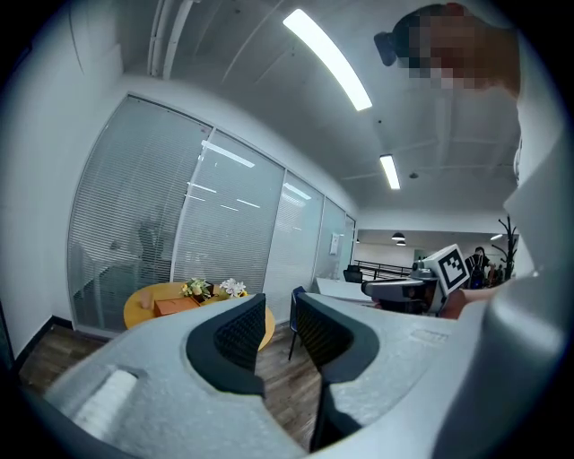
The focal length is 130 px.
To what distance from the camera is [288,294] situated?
6.905 feet

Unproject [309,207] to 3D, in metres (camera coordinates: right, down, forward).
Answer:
(0.456, -0.375, 2.411)

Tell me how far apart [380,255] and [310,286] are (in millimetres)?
3480

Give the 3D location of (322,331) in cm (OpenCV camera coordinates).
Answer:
(2.4, 6.5, 7.2)

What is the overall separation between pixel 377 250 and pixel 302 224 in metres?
3.845

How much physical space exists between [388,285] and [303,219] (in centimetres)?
213.7

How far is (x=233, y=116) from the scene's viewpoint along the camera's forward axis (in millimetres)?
1367

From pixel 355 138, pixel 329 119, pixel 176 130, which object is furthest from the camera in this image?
pixel 355 138

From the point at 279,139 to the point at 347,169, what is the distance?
7.467 ft

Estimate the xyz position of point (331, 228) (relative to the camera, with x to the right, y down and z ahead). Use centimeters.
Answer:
(105.5, 0.0, 296.4)

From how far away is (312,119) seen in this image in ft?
7.025

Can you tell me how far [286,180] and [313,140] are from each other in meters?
1.283

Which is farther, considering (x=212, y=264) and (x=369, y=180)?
(x=369, y=180)

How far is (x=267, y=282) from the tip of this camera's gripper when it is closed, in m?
1.873

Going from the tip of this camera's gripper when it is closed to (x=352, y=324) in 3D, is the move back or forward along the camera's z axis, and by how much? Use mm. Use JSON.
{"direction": "back", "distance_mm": 53}

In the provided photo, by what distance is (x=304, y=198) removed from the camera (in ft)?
7.541

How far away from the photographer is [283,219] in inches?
78.43

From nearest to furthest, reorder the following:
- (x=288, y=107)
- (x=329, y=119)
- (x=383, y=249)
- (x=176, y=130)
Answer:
(x=176, y=130) < (x=288, y=107) < (x=329, y=119) < (x=383, y=249)

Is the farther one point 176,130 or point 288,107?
point 288,107

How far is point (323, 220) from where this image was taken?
272.4cm

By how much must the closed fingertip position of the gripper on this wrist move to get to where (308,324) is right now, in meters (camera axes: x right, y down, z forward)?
(0.009, 0.018, -0.024)

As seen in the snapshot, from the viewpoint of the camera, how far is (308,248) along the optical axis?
7.942 feet

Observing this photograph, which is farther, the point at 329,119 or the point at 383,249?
the point at 383,249

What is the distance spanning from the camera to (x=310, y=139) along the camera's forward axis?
2.402 meters

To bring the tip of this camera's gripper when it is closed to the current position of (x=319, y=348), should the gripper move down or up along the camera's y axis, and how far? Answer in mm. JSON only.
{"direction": "down", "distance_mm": 26}

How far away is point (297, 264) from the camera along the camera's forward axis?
2225 mm

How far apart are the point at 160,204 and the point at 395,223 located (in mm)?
5019
